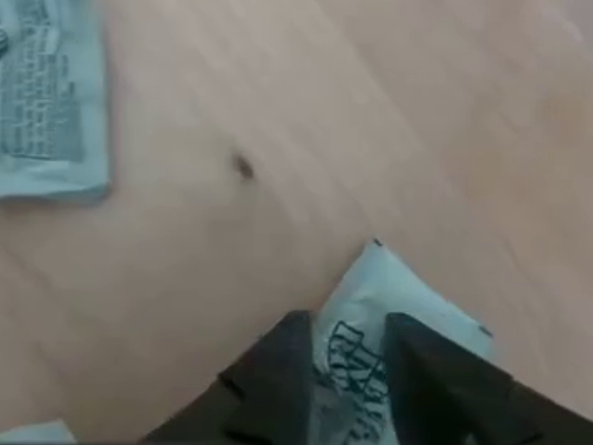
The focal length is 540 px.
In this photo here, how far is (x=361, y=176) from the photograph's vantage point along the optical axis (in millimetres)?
110

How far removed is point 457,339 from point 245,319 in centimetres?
4.5

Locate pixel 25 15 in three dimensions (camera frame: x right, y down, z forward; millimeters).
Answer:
(-48, -36, 95)

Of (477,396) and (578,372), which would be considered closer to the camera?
(477,396)

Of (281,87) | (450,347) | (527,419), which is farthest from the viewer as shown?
(281,87)

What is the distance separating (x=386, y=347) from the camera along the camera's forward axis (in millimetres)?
102

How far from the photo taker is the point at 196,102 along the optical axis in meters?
0.103

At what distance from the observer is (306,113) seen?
10.8 centimetres

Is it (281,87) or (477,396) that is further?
(281,87)

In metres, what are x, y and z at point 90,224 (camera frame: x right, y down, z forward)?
(-0.038, 0.001, 0.098)

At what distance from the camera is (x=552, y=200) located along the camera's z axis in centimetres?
12.0

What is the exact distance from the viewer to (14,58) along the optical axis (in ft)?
0.307

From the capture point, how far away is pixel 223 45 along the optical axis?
0.343ft

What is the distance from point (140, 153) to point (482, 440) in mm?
74

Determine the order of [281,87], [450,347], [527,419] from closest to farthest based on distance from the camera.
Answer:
[527,419]
[450,347]
[281,87]

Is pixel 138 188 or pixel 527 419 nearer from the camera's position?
pixel 527 419

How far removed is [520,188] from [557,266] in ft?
0.064

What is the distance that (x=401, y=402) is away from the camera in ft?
0.302

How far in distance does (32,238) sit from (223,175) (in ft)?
0.119

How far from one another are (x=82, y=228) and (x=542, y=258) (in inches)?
3.78

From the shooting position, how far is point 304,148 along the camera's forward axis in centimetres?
10.7

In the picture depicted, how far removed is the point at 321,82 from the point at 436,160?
1.14 inches

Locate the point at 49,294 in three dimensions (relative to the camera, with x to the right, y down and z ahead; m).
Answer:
(-0.045, 0.013, 0.096)
